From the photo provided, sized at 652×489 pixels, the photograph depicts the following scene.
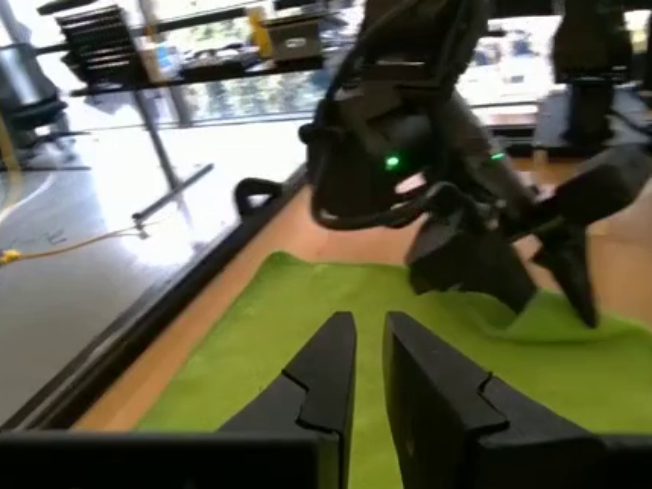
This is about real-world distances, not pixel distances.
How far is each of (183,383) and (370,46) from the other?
303 mm

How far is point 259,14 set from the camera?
2124mm

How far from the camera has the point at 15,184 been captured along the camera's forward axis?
405.8 cm

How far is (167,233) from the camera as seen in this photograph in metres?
2.680

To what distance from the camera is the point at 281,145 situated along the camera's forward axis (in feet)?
11.411

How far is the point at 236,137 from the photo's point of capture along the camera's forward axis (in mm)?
3768

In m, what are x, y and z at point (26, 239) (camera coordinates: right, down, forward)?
(-1.856, -0.032, 3.016)

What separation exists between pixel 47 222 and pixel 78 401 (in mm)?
3205

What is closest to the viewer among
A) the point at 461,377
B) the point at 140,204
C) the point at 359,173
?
the point at 461,377

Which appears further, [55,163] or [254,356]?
[55,163]

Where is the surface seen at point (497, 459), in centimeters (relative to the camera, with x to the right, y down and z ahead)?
(1.8, 2.2, 5.1)

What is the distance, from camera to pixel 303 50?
1.899 metres

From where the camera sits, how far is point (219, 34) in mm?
3513

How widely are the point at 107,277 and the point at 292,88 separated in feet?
5.912

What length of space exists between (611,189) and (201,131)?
3.976 meters

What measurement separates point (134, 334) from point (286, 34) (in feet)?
5.544

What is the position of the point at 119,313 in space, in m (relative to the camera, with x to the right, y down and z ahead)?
(-0.891, 0.298, 2.102)

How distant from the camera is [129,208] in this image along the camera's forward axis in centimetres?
308.7

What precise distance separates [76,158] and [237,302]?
173.21 inches

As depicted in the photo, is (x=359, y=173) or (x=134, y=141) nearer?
(x=359, y=173)

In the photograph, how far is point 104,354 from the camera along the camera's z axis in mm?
444

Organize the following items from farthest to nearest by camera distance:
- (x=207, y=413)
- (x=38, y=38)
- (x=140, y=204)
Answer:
1. (x=38, y=38)
2. (x=140, y=204)
3. (x=207, y=413)

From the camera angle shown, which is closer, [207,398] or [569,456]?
[569,456]
